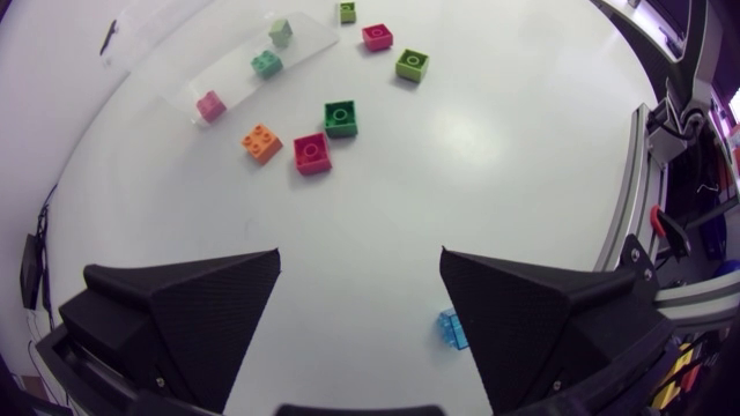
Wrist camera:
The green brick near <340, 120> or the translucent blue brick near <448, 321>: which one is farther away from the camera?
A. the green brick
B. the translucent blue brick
A

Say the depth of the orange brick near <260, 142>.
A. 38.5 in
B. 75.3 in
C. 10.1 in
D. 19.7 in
C

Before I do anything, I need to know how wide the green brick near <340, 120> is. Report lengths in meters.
0.031 m.

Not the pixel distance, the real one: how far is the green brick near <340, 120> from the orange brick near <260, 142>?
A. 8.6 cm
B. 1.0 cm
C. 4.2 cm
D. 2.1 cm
A

